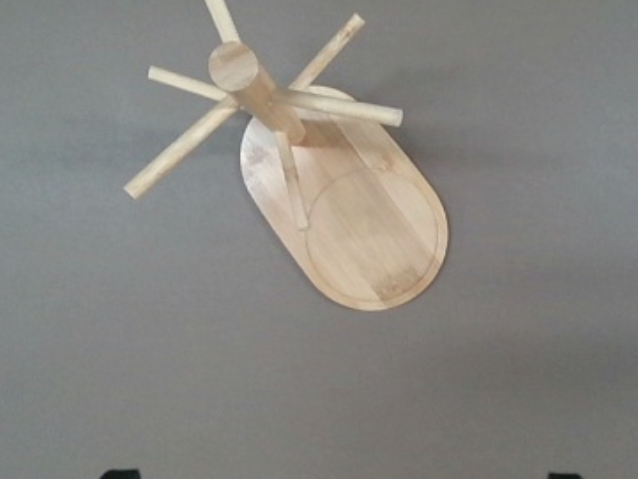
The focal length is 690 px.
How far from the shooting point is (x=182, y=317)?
0.644 metres

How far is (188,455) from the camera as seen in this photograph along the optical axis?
649 millimetres

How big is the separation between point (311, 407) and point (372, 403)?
0.056m

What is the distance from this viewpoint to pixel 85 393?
0.652 meters

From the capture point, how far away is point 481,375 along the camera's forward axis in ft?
2.065

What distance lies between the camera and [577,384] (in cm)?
62.4

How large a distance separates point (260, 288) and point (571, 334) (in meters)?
0.294

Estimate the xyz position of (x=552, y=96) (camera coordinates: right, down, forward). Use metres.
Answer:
(0.215, -0.132, 0.616)

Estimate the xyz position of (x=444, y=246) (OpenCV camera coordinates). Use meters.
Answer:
(0.115, 0.007, 0.619)

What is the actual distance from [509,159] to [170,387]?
1.240 ft

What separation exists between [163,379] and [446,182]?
1.043 feet

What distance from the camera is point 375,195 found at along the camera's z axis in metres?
0.620

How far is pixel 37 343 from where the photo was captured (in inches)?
25.69

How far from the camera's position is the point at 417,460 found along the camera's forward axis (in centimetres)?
63.6

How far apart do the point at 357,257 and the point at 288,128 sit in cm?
15.0

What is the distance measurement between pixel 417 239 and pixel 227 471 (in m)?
0.281

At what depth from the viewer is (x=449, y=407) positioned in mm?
632

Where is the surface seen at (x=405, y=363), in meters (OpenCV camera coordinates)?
(0.082, 0.116, 0.633)
